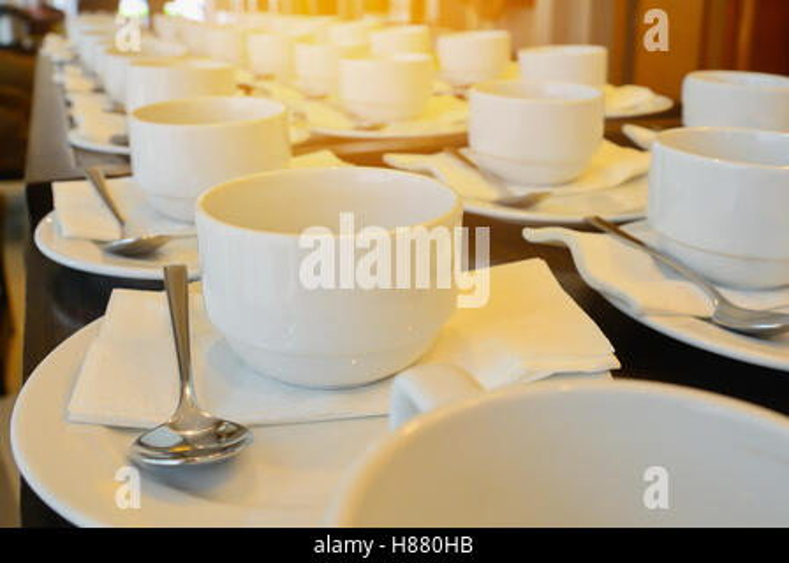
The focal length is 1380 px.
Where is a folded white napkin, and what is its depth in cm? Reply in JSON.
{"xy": [254, 398], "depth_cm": 43.5}
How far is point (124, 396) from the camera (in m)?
0.428
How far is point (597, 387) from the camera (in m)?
0.328
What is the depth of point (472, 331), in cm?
47.1
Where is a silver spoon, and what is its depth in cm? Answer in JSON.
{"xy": [187, 417], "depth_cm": 41.5}
